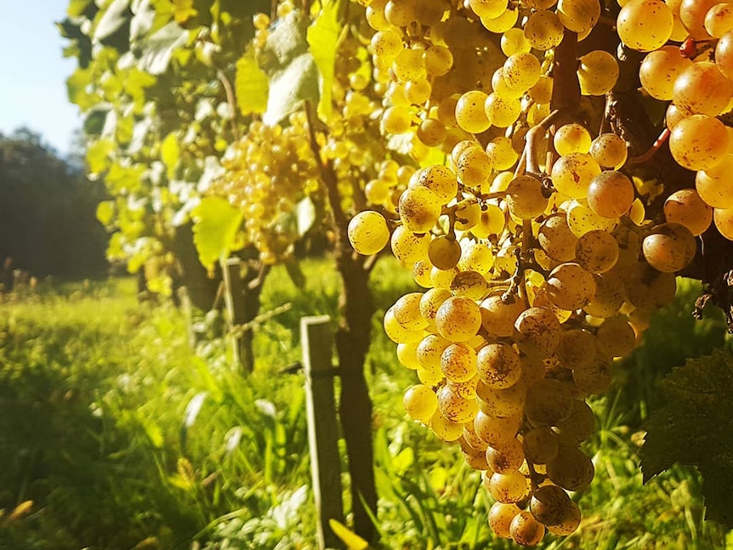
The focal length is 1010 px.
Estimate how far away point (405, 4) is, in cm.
32.8
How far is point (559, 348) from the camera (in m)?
0.29
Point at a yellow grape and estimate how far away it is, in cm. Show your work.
Position in the image: (698, 142)
Opposite edges: (669, 149), (727, 135)
Span in pixels = √((727 − 669)² + (149 − 135)²) = 60 px
Actual span ≈ 1.6 cm
Distance from the camera = focal length × actual span / span in pixels = 1010 × 1.6 / 60 = 26.9 cm
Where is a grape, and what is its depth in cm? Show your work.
Position in the image: (537, 331)
Opposite edges: (533, 308), (542, 356)
Span in pixels = √((542 − 533)² + (356 − 308)²) = 49 px
Actual span ≈ 1.4 cm
Distance from the camera = focal length × actual span / span in pixels = 1010 × 1.4 / 49 = 28.9 cm
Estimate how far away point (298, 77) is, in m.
0.42
